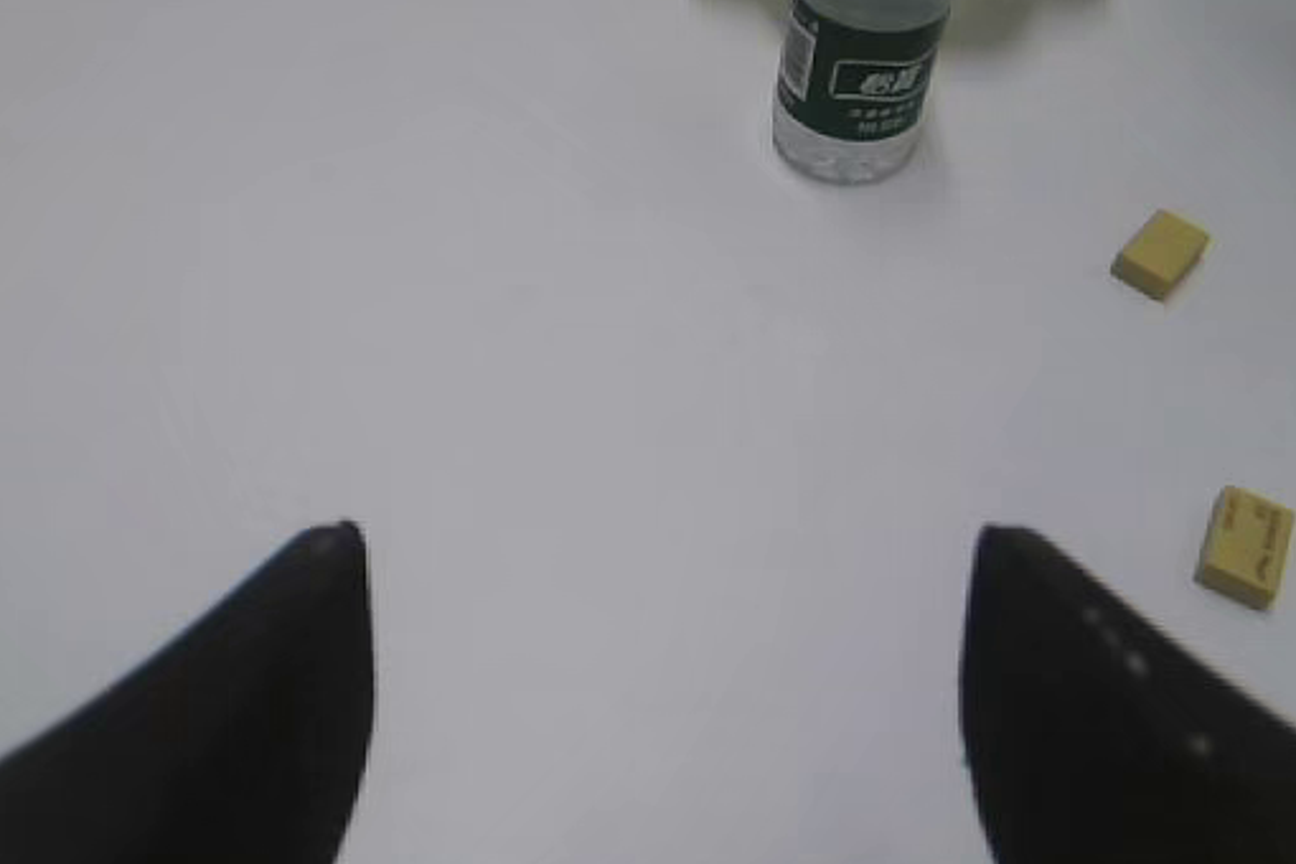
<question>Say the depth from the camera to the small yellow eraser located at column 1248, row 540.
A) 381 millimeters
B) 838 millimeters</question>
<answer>A</answer>
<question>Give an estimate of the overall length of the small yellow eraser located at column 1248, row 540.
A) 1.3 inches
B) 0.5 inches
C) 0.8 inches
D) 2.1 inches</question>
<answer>A</answer>
